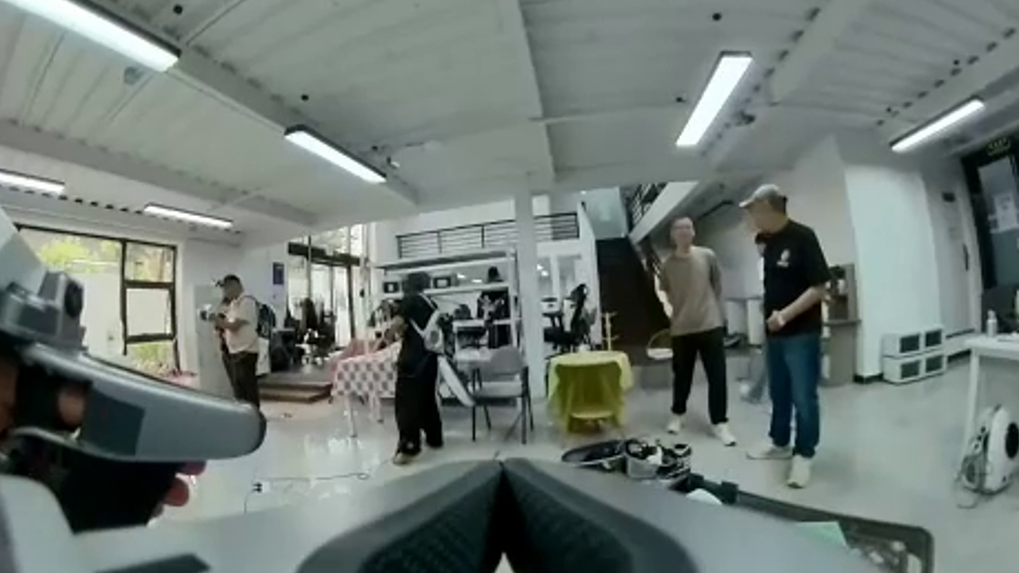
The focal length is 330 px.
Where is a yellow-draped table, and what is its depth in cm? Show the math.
Position in the image: (593, 391)
Opposite edges: (549, 393), (629, 393)
Apparent span = 629 - 549 = 80 px
Physical span ~ 62.0 cm
Depth = focal length * physical span / apparent span = 330 * 62.0 / 80 = 255.8 cm
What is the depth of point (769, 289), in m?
1.67
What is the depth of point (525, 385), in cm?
281.8
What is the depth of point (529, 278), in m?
4.23
